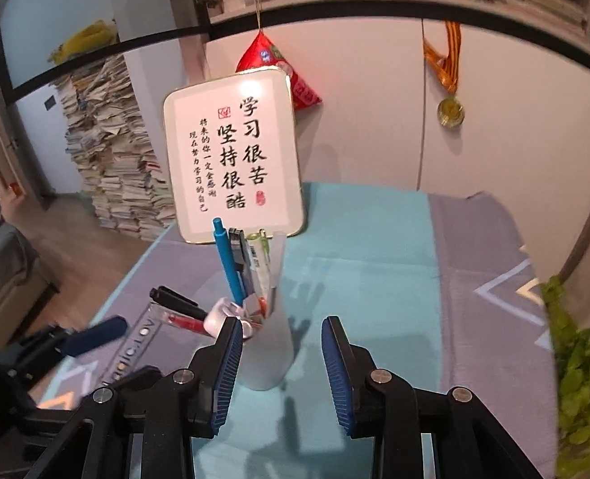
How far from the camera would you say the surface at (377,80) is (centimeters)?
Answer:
50.2 centimeters
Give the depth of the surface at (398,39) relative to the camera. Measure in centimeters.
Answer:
42.4 centimeters
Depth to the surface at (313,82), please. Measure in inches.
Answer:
21.7 inches
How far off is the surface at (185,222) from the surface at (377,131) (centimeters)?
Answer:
45.6 centimeters
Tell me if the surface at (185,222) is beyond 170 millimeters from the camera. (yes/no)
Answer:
yes
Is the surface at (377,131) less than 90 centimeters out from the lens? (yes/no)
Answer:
yes
